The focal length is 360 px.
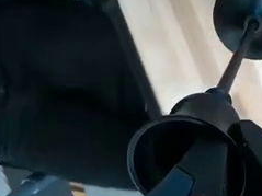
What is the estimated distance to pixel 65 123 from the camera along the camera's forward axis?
2.675 feet

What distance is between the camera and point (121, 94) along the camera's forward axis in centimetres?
84.4

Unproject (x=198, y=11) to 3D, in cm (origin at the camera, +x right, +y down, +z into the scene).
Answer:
(8.3, -10.6, 42.6)

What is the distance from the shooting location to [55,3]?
82.1 cm

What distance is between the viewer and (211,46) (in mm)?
427

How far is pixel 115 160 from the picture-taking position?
78.6 cm

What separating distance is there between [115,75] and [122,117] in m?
0.099

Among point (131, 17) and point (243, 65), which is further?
point (131, 17)

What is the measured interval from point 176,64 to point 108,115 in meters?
0.394

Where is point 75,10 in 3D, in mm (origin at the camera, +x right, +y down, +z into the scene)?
(-115, -189, 798)

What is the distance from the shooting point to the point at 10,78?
810 mm

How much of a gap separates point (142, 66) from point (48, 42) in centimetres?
36.6

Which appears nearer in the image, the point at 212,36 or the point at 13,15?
the point at 212,36

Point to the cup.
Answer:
(208, 112)

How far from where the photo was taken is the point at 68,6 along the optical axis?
2.660 feet

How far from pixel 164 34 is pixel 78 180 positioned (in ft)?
1.640

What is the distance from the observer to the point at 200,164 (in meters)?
0.075

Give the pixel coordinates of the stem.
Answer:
(232, 64)

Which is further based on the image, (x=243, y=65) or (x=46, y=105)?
(x=46, y=105)
